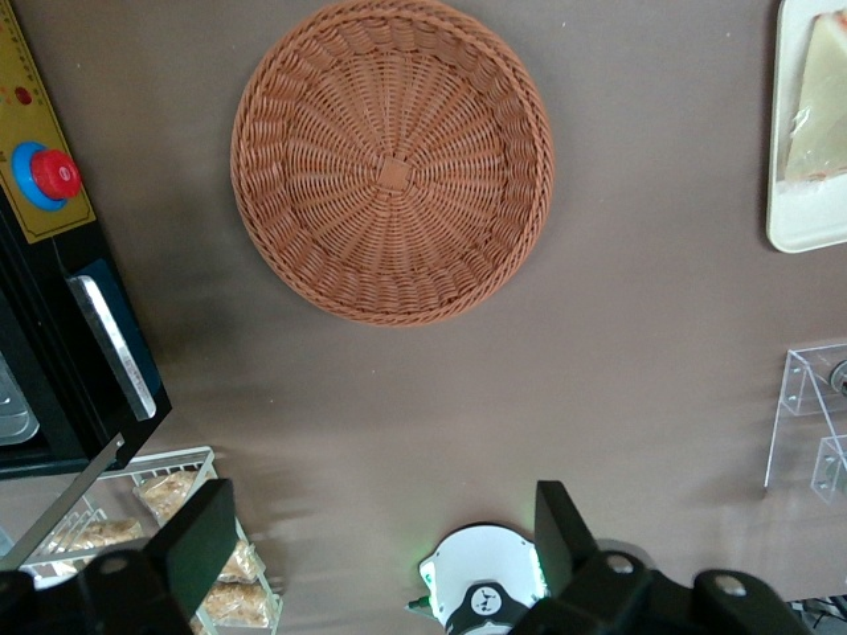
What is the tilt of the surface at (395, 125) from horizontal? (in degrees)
Roughly 2°

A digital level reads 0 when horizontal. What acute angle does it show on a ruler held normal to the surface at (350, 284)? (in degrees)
Roughly 36°

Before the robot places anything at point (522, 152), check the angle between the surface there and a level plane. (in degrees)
Roughly 63°

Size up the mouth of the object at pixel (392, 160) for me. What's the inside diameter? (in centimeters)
Roughly 27.4 centimetres

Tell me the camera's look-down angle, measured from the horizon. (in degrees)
Roughly 64°

